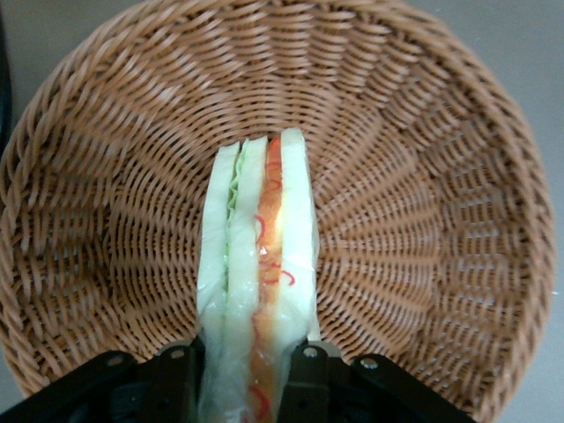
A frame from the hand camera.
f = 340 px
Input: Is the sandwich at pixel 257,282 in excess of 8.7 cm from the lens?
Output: Yes
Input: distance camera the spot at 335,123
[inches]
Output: Approximately 8.3 in.
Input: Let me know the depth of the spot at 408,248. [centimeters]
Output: Approximately 21.5 cm.
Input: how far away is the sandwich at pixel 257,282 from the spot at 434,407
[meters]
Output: 0.070 m or so.
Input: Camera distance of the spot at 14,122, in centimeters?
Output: Maybe 21.6 cm.
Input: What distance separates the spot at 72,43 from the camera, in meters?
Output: Its depth is about 0.215 m.
